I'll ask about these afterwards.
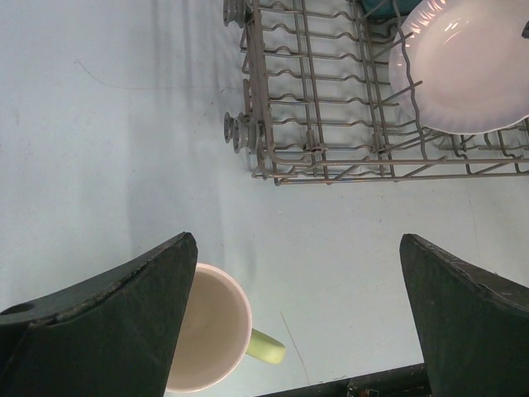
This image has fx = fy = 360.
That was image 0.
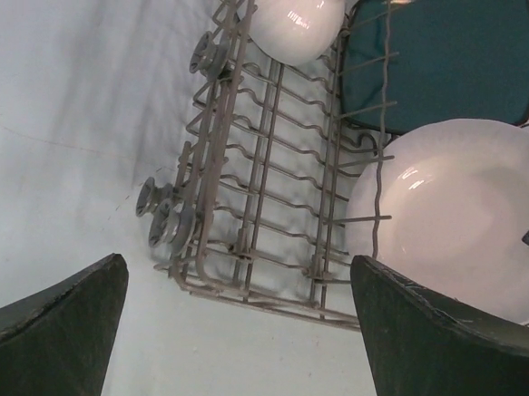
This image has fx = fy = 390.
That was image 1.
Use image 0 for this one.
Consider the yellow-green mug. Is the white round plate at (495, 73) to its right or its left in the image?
right
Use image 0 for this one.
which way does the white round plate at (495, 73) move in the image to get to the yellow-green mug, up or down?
down
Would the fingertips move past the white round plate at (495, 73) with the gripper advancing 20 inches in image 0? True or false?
true
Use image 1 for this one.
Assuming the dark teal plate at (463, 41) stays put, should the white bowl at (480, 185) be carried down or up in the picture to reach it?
up
